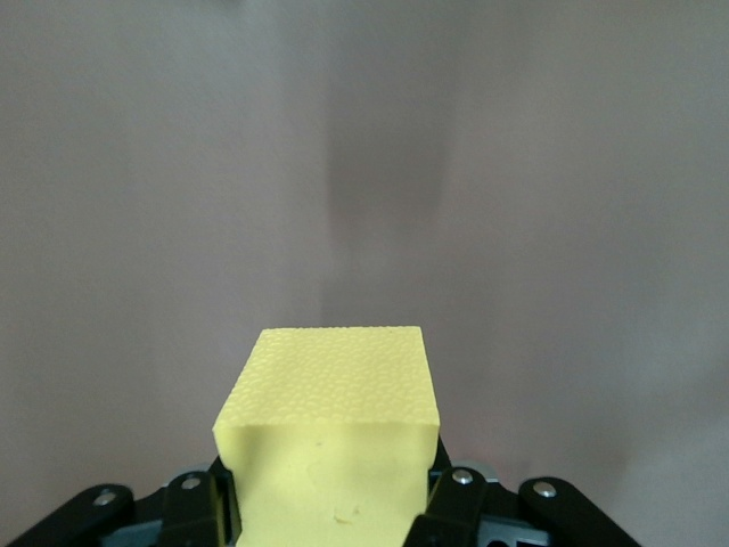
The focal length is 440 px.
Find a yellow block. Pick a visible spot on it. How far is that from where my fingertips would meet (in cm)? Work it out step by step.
Where the fingertips would meet: at (338, 435), depth ≈ 16.4 cm
Yellow block: at (325, 430), depth ≈ 11.1 cm
Ahead = object depth − fingertip depth = 11.1 − 16.4 = -5.3 cm
Right of the fingertips ≈ 0.0 cm
Down from the fingertips ≈ -2.1 cm
Total distance = √(ahead² + right² + down²) = √((-5.3)² + 0.0² + (-2.1)²) = 5.7 cm
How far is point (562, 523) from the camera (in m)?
0.09
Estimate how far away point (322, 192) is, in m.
0.26
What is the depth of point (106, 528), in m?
0.10
